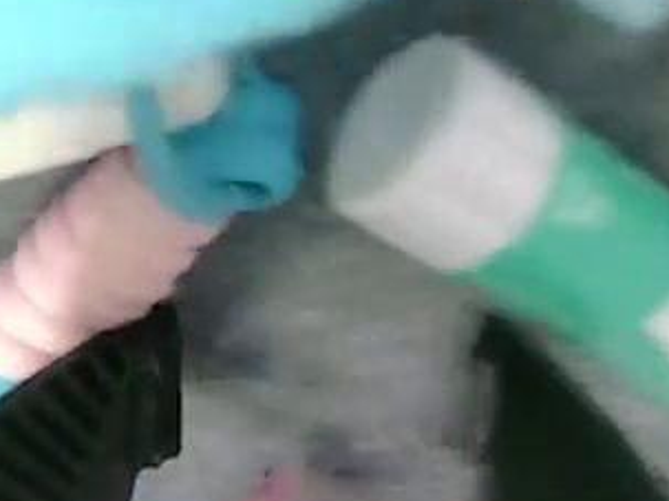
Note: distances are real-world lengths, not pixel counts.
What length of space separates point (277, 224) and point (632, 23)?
4.3cm

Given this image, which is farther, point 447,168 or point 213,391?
point 213,391

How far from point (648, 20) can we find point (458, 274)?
0.030 m

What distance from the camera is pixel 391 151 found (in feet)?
0.300

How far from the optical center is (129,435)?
11.4cm

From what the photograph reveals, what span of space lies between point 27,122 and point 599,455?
0.065 m

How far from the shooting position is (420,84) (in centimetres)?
9.3

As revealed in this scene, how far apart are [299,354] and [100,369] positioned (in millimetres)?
27

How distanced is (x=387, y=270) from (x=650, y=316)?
31 millimetres

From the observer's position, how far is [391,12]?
3.86 inches

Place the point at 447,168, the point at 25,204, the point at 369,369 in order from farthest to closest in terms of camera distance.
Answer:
the point at 369,369 → the point at 25,204 → the point at 447,168

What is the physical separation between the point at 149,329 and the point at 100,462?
16mm

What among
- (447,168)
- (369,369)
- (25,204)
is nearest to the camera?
(447,168)

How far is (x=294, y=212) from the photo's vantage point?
0.113m

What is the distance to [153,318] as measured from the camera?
11.4cm

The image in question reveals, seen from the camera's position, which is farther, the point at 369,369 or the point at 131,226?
the point at 369,369

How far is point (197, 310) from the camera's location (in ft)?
0.398

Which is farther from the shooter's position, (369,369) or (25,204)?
(369,369)

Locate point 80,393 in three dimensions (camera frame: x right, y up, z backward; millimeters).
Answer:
(-28, -16, -108)

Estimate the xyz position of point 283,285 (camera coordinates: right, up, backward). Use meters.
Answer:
(-0.006, -0.004, -0.120)

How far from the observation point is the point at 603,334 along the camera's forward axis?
0.334ft

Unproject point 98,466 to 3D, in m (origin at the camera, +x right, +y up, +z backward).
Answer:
(-0.025, -0.022, -0.103)

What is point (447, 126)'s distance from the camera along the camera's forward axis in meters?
0.087
